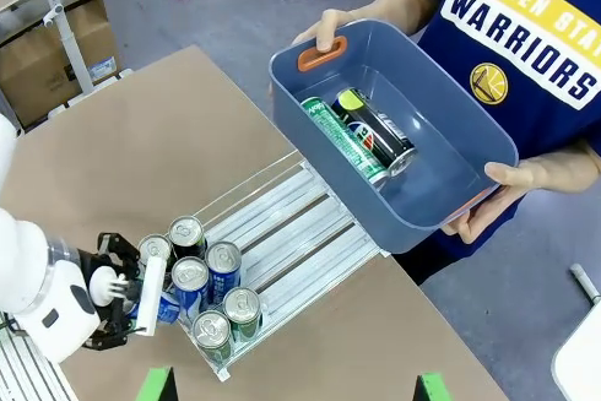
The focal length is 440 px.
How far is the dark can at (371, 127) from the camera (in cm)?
55.7
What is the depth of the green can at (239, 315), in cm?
60.3
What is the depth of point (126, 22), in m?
2.183
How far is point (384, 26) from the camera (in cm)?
52.7
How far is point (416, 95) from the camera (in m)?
0.557
